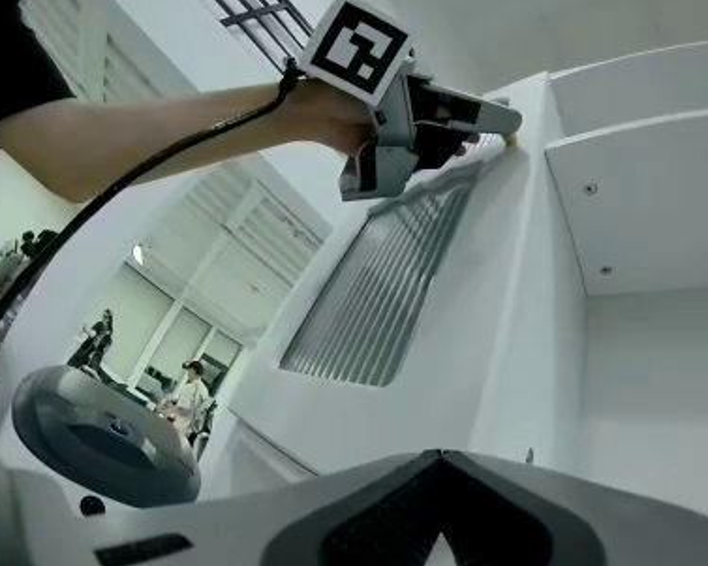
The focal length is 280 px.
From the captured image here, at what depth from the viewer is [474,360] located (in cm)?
13.1

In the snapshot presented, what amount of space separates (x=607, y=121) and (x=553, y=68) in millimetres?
4646

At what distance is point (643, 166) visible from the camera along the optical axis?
0.172m

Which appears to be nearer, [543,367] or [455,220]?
[543,367]

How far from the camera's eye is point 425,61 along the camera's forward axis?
306.8 cm

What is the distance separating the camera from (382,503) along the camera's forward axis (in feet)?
0.222

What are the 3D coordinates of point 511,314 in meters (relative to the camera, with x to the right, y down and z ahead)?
(0.082, 0.016, 0.133)

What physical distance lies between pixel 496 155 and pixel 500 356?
23.4cm

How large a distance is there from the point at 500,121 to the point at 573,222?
0.146 metres

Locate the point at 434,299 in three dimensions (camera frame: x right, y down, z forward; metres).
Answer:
(0.049, 0.010, 0.171)

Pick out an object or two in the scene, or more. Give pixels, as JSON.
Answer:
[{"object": "slats", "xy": [384, 281]}]

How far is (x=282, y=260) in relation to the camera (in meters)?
3.018

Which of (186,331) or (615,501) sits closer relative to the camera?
(615,501)

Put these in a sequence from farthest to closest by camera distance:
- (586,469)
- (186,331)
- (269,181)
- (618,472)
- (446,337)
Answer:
1. (186,331)
2. (269,181)
3. (586,469)
4. (618,472)
5. (446,337)

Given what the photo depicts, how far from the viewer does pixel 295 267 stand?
3.034m

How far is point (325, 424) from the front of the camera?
0.168 meters

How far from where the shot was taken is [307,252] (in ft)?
8.982

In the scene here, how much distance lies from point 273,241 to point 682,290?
2906 millimetres
